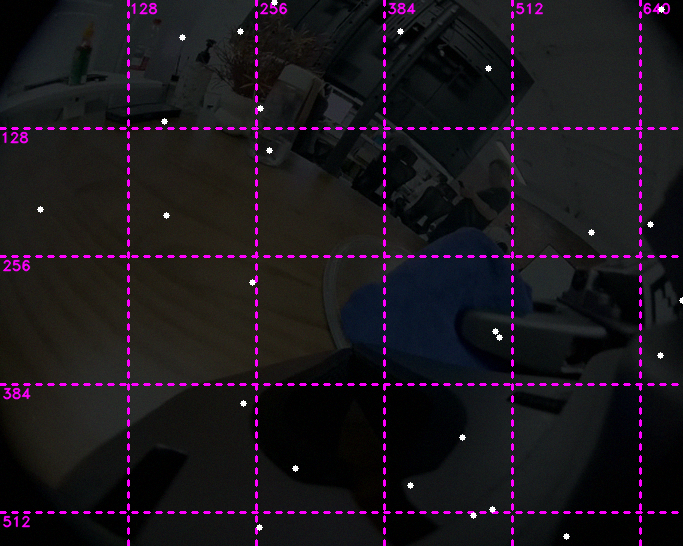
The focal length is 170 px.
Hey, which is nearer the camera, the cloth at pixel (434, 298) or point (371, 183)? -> The cloth at pixel (434, 298)
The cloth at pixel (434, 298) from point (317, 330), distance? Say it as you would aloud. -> Eight centimetres
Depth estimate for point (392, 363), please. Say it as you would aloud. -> Eight centimetres
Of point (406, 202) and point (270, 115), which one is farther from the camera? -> Point (406, 202)
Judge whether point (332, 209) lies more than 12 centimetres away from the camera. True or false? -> True
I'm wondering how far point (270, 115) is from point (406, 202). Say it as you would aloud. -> Two hundred fifty-four centimetres
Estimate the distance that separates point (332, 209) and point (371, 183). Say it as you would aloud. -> Two hundred five centimetres
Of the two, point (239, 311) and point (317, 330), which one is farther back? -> Point (317, 330)
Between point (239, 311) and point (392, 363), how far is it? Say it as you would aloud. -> Nine centimetres
